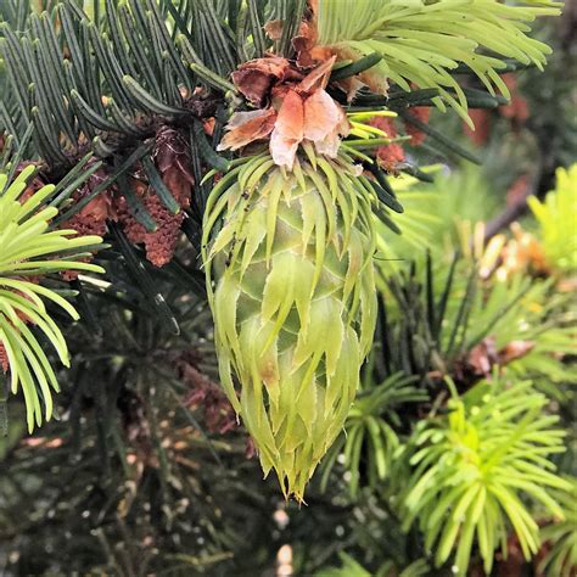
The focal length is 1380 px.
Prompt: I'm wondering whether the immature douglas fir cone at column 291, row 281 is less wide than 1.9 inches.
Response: Yep.

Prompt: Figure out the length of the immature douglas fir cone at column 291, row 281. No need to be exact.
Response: Maybe 2 inches.

